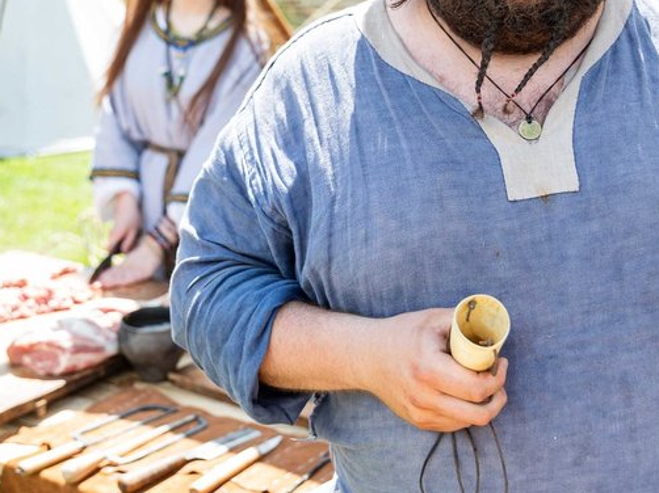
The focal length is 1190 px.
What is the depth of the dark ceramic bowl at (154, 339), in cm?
250.8
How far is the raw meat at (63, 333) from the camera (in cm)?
252.9
